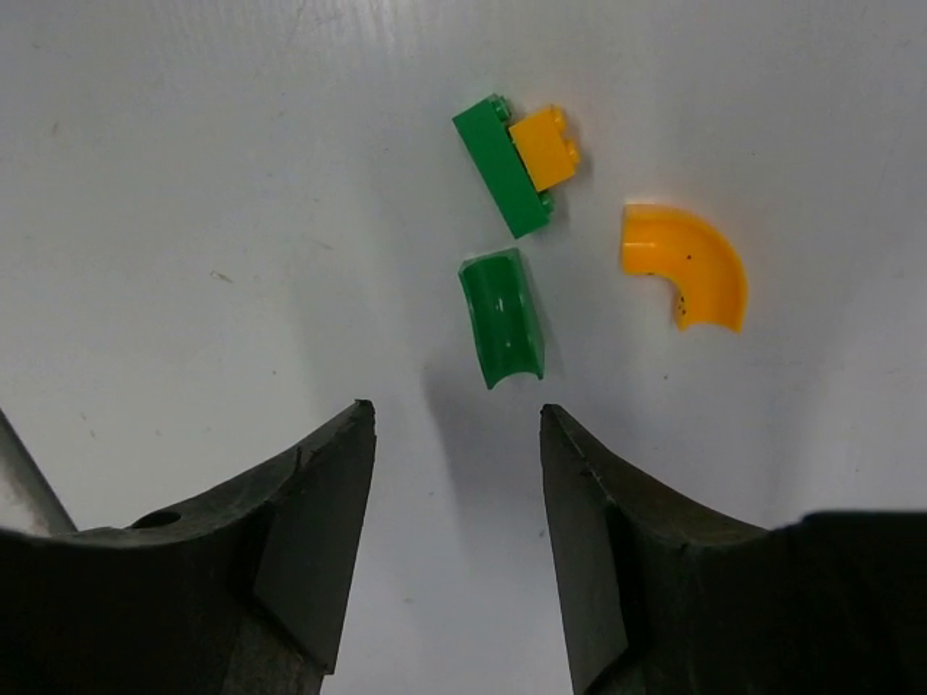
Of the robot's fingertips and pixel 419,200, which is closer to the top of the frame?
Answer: Pixel 419,200
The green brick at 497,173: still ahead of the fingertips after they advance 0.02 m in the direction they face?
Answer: Yes
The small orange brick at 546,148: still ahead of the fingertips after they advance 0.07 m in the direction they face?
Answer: No
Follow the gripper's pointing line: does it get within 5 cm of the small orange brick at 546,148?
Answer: No
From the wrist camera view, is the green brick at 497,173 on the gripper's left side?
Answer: No
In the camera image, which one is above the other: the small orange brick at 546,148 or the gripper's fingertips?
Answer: The small orange brick at 546,148
